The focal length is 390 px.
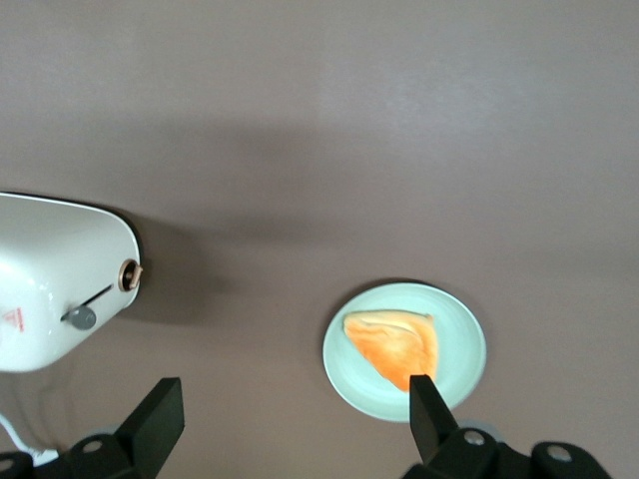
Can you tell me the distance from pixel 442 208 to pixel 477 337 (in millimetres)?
171

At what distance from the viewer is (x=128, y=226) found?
1.502 ft

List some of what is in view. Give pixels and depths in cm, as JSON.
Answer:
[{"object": "button", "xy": [85, 317], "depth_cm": 35.1}, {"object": "toaster", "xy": [50, 280], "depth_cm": 33.8}]

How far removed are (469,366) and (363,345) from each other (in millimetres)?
145

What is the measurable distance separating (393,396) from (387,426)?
0.061m

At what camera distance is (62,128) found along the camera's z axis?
1.452ft

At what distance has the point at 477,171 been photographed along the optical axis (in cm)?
43.0

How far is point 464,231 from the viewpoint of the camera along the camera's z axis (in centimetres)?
45.1

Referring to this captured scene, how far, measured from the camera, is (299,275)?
0.479m

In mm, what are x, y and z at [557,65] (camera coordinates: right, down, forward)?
(242, -182, 395)

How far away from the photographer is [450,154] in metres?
0.426

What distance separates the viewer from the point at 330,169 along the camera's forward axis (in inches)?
17.29

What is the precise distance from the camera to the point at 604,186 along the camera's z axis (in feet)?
1.400

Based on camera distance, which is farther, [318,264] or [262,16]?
[318,264]

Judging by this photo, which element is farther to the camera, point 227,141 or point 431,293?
point 431,293

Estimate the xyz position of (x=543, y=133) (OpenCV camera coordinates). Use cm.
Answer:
(23.9, -11.7, 41.5)

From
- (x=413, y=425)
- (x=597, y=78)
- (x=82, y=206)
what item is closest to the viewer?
(x=413, y=425)

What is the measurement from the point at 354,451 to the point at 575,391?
1.024 feet
